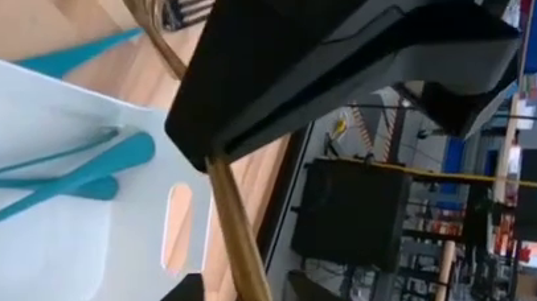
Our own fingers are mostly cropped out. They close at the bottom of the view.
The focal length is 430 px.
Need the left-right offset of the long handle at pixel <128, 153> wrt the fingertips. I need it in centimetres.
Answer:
Left 5.9 cm
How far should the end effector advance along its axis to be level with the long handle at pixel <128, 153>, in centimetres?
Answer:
16.4 cm
